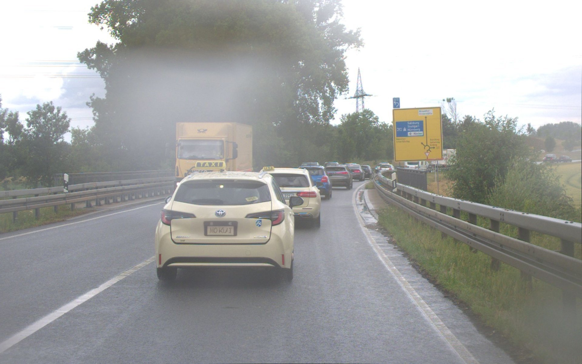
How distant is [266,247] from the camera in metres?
12.4

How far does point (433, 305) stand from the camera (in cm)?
1138

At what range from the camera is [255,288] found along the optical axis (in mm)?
12777

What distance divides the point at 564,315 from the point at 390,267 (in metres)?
5.52

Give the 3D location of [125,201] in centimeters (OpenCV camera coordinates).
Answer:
(-610, 87, 3882)

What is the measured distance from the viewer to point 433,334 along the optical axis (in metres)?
9.40

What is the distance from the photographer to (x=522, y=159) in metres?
27.3

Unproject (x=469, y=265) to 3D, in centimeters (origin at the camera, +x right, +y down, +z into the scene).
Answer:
(253, 122, 1457)

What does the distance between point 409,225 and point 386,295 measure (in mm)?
11463

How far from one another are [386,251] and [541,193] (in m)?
9.62

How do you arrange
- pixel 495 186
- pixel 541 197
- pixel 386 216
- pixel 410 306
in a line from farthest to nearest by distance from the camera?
pixel 386 216
pixel 495 186
pixel 541 197
pixel 410 306

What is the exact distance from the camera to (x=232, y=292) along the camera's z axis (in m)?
12.5

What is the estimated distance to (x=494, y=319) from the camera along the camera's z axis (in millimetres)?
9820

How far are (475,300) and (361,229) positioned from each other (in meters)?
14.0

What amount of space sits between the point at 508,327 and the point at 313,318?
2041 mm

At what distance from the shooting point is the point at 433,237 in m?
20.0

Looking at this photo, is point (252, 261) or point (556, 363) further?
point (252, 261)

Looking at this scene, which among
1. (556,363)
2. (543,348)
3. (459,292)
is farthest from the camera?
(459,292)

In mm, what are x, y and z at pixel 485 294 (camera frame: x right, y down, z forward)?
(2192, 1284, 11618)

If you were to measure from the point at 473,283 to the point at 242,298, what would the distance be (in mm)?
2847

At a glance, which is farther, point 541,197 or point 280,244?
point 541,197

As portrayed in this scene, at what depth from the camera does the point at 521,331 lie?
350 inches

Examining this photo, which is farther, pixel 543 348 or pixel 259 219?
pixel 259 219
